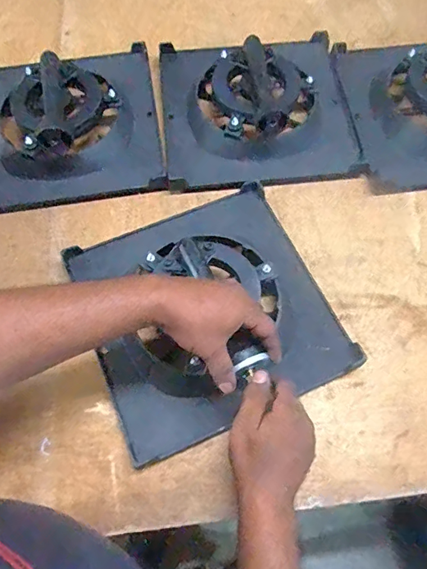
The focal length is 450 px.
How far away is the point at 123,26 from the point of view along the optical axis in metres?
0.850

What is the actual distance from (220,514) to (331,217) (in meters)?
0.423

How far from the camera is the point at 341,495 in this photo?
50.2cm

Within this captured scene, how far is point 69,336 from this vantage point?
35.9 cm

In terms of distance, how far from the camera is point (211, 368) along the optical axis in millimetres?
435

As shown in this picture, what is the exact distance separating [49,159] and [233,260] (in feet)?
1.077

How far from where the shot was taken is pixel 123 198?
672mm

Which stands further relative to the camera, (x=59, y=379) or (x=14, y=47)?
(x=14, y=47)

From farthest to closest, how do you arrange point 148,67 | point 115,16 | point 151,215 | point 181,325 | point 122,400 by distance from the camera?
1. point 115,16
2. point 148,67
3. point 151,215
4. point 122,400
5. point 181,325

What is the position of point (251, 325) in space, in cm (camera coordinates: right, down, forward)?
(3.7, 4.0, 43.5)

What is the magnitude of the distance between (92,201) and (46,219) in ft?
0.236

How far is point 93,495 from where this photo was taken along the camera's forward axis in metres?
0.504

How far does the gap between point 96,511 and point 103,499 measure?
0.013m

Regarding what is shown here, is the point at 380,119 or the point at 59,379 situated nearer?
the point at 59,379

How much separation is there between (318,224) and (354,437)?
0.297m

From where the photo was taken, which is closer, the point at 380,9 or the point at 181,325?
the point at 181,325

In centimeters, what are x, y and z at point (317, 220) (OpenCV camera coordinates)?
(15.3, -9.4, 65.5)

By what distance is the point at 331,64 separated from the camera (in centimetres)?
74.4

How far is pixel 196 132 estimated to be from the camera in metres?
0.705

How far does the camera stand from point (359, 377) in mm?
555

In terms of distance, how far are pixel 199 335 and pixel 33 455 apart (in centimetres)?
27.3

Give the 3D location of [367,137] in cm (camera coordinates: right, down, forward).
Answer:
(23.7, -22.7, 68.7)

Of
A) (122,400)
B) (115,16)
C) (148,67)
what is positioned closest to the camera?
(122,400)
